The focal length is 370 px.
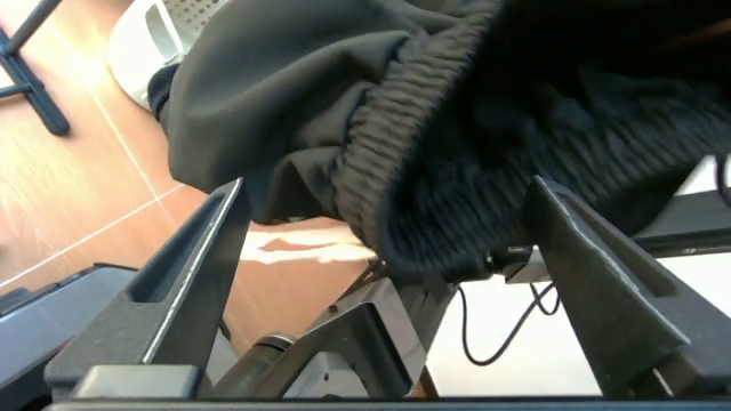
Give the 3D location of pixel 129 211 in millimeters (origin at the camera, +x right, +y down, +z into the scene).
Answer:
(-648, 18, 1039)

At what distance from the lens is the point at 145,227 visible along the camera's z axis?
42.07 inches

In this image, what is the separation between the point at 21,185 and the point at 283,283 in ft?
2.727

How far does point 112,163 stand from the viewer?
1.019 meters

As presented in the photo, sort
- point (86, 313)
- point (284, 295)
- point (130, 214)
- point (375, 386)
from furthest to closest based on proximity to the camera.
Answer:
1. point (284, 295)
2. point (130, 214)
3. point (86, 313)
4. point (375, 386)

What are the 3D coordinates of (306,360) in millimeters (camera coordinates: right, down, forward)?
(-57, 165, 393)

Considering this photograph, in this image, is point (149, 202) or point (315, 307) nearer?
point (149, 202)

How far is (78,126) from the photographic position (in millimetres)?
960

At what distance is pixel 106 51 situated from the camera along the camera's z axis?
1050 mm

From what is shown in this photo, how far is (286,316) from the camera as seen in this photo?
1.416 m

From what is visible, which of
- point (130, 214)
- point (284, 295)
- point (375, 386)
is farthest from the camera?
point (284, 295)

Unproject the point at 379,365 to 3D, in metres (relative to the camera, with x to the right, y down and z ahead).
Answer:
(0.025, 0.206, 0.474)

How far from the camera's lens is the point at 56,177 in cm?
90.6

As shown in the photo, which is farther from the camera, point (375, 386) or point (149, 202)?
point (149, 202)

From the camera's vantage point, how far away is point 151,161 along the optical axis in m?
1.111

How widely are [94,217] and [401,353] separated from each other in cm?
90.5

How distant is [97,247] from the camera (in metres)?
0.957

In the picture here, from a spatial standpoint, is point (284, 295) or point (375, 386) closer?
point (375, 386)

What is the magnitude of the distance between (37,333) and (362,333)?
643 mm

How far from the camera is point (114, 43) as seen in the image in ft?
3.352

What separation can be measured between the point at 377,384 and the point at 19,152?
3.157ft

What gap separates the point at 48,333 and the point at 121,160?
20.18 inches

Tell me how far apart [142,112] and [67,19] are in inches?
10.95
